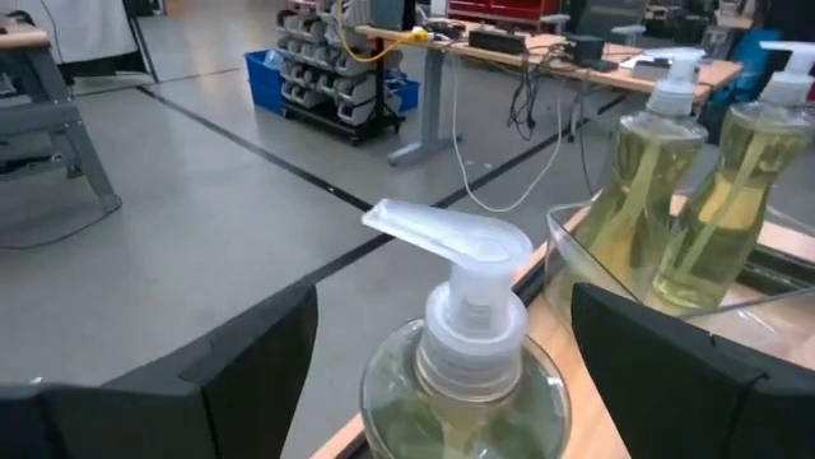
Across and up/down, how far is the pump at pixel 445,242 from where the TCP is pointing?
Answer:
Adjust 0.2 cm left and 2.0 cm up.
